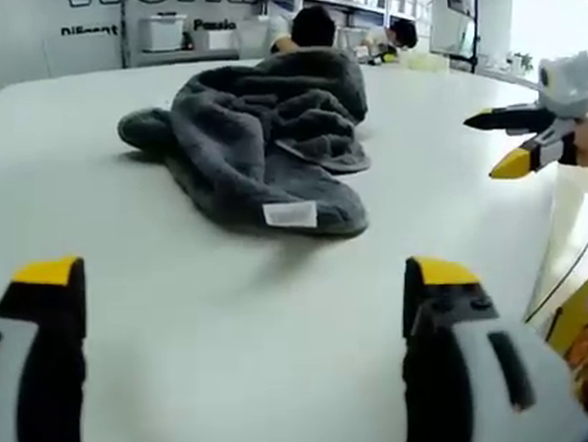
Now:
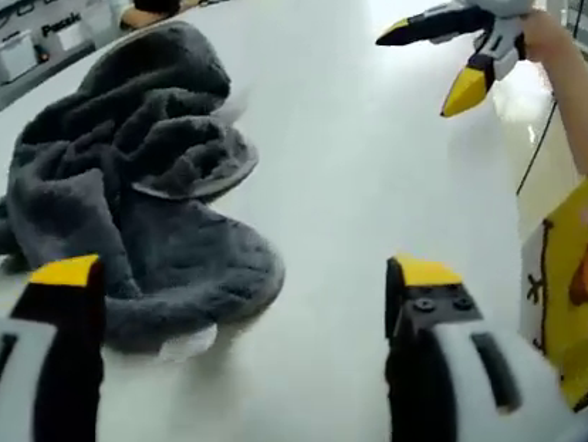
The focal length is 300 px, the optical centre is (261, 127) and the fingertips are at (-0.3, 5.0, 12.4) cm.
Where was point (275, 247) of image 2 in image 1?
[365, 212]
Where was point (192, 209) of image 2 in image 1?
[316, 170]
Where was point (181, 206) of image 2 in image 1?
[308, 166]
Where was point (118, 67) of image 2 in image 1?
[292, 64]
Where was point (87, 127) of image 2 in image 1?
[256, 91]
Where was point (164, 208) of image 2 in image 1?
[294, 162]
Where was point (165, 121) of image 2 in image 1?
[319, 110]
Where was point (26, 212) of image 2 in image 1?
[192, 118]
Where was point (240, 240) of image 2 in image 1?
[345, 196]
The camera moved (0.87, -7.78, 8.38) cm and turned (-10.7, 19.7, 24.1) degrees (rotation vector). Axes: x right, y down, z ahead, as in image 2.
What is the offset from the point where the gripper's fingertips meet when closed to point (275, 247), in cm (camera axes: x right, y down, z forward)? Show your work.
Same point in image 1: (365, 212)
Lens distortion: small
Corrected for the turn = (365, 212) rotated by (10.7, -19.7, -24.1) degrees = (271, 127)
Parallax in y = 127 - 247 = -120 px
Pixels from centre = 127 - 127 = 0 px
Depth = (focal length * move down - pixels from centre * move ahead) / parallax = (300 * (-7.78) - 0 * 8.38) / (-120) = (-2334 - 0) / (-120) = -2334 / (-120) = 19.4 cm
Right of the camera ≈ 1.0 cm
Down from the camera ≈ 8.2 cm
Offset = (right, down, depth) - fingertips = (1.0, 8.2, 19.4) - (-0.3, 5.0, 12.4) = (1.3, 3.2, 7.0) cm
Would the fingertips close on that exact spot? no
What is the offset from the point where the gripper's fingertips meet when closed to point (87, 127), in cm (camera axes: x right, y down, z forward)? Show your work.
Same point in image 1: (256, 91)
Lens distortion: significant, but it mostly cancels in the depth
Corrected for the turn = (256, 91) rotated by (10.7, -19.7, -24.1) degrees = (119, 57)
Parallax in y = 57 - 127 = -70 px
Pixels from centre = 57 - 127 = -70 px
Depth = (focal length * move down - pixels from centre * move ahead) / parallax = (300 * (-7.78) - (-70) * 8.38) / (-70) = (-2334 - (-586.6)) / (-70) = -1747.4 / (-70) = 25.0 cm
Right of the camera ≈ -16.5 cm
Down from the camera ≈ 0.0 cm
Offset = (right, down, depth) - fingertips = (-16.5, 0.0, 25.0) - (-0.3, 5.0, 12.4) = (-16.2, -5.0, 12.6) cm
Would the fingertips close on that exact spot? no
